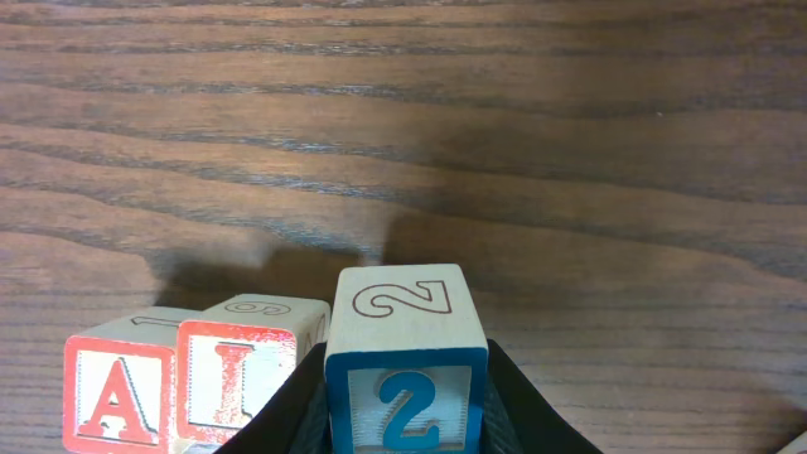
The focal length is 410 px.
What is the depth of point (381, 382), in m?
0.076
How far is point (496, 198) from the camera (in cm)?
11.8
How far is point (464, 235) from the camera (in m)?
0.119
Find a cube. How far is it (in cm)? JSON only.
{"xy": [407, 342], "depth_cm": 7.6}
